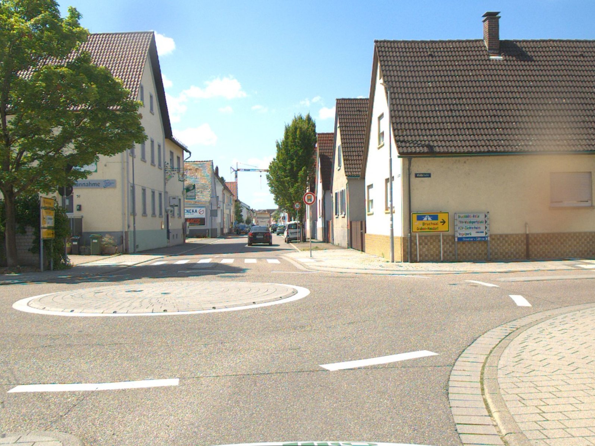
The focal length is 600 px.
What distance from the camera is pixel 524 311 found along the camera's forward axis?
9.99m

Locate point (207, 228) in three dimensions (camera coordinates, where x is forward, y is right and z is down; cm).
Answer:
(7293, -1096, 57)

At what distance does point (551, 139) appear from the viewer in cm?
2266

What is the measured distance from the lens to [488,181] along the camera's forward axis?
2235 centimetres

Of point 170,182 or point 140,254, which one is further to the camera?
point 170,182

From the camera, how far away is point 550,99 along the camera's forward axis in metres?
24.1

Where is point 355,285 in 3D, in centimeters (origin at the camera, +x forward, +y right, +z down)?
(1402, 136, 139)

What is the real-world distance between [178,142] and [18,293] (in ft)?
112

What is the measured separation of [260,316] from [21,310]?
452 cm

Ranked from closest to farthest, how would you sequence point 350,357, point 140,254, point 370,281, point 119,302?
1. point 350,357
2. point 119,302
3. point 370,281
4. point 140,254

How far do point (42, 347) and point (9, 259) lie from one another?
1505 cm

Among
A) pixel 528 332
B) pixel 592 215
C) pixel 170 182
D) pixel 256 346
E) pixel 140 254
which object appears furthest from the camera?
pixel 170 182

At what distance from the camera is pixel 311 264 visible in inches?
922

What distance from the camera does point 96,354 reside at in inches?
283

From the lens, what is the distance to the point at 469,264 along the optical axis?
20639mm

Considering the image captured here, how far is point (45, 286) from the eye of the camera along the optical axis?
53.1ft

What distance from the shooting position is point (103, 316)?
32.5 feet

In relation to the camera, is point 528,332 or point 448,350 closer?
point 448,350

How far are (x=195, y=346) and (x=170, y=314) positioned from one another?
2611mm

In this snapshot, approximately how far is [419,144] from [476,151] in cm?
209

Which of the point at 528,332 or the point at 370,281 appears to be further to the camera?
the point at 370,281

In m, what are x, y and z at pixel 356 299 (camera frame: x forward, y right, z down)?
(11.65, 1.15, 1.41)

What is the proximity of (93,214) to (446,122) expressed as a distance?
69.3 feet
